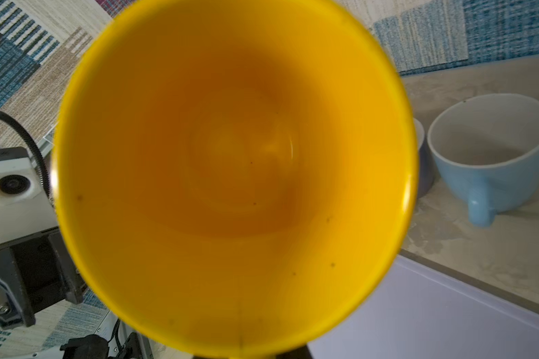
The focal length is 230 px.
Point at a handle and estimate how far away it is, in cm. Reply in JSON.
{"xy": [481, 212], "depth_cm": 19.8}
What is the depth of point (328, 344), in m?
0.290
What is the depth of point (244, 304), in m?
0.067
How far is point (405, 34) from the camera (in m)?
0.422
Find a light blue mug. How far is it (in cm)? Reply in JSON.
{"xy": [490, 136], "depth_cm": 25.5}
